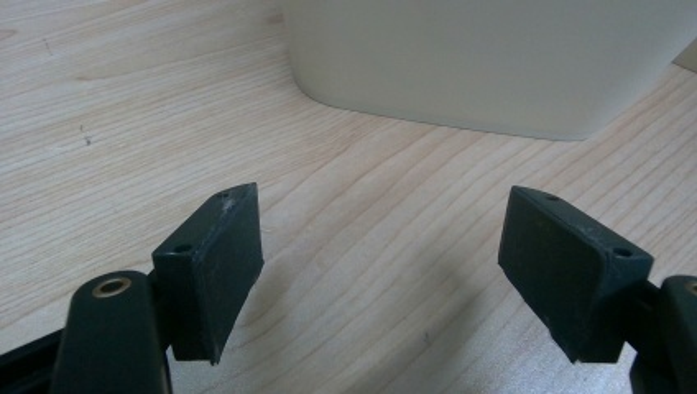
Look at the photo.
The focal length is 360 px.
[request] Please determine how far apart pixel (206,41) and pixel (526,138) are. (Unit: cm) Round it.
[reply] About 15 cm, straight-line.
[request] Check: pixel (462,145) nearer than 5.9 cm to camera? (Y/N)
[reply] N
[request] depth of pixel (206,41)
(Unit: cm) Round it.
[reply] 17 cm or so.
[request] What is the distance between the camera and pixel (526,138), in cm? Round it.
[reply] It's roughly 15 cm from the lens.
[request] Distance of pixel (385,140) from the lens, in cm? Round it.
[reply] 14 cm, roughly.
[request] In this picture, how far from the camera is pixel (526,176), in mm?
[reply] Depth: 135 mm.
